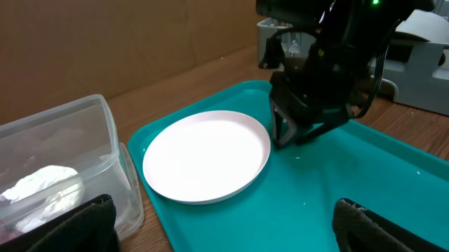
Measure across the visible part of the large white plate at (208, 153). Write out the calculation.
Physical size: about 18.3 cm
Opposite edges: (145, 178), (268, 137)
Size in the image = sqrt((268 - 145)^2 + (178 - 137)^2) = 130 px
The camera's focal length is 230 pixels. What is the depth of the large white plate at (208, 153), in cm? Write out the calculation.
Depth = focal length * physical size / size in the image = 230 * 18.3 / 130 = 32.4 cm
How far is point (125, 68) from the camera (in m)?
0.563
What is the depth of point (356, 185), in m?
0.270
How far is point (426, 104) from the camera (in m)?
0.357
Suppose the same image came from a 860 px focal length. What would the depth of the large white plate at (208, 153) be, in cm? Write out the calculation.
Depth = focal length * physical size / size in the image = 860 * 18.3 / 130 = 121.1 cm
